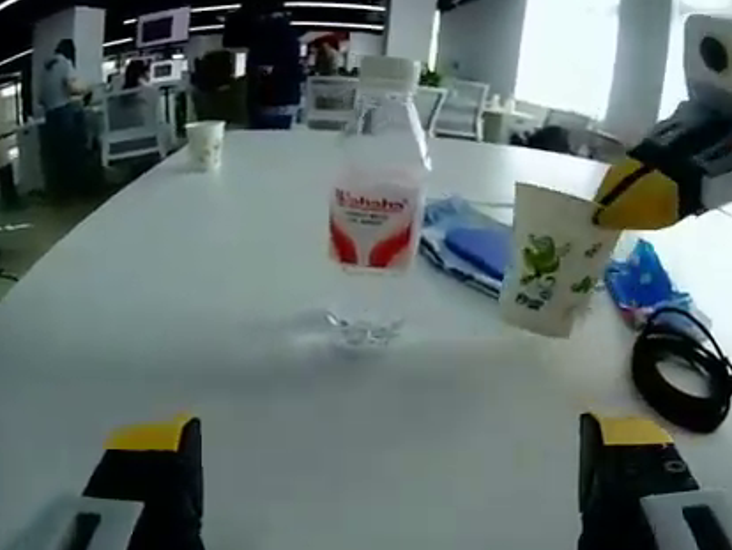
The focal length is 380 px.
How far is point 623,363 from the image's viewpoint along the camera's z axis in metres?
0.234

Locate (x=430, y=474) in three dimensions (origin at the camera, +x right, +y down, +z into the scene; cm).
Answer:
(3.1, 9.9, 16.4)

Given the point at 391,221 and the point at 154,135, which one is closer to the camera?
the point at 391,221

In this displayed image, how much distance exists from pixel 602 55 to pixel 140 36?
4217 millimetres

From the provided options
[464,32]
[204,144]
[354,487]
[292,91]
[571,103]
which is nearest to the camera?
[354,487]

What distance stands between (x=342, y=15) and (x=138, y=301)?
19.365ft

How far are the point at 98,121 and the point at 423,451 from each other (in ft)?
10.090

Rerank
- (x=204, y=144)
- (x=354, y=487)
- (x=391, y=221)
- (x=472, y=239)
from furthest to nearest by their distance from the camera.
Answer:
(x=204, y=144), (x=472, y=239), (x=391, y=221), (x=354, y=487)

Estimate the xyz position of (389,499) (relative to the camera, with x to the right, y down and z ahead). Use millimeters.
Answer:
(10, 105, 152)

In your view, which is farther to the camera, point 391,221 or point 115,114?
point 115,114

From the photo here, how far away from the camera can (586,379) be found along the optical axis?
22.2 centimetres

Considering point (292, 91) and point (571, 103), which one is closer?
point (292, 91)

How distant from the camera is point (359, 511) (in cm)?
14.5

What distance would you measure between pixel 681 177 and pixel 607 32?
3.667 m

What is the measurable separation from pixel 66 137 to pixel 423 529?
139.22 inches

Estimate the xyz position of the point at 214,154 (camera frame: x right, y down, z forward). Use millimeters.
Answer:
(-264, -206, 589)

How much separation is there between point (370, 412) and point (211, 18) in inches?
242.78

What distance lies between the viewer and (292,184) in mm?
544

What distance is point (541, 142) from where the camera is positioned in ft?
8.033

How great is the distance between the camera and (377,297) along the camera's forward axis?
0.724 ft

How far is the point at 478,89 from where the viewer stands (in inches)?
115.75

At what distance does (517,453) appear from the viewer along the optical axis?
0.174 m

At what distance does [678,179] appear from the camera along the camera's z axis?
14.2 centimetres
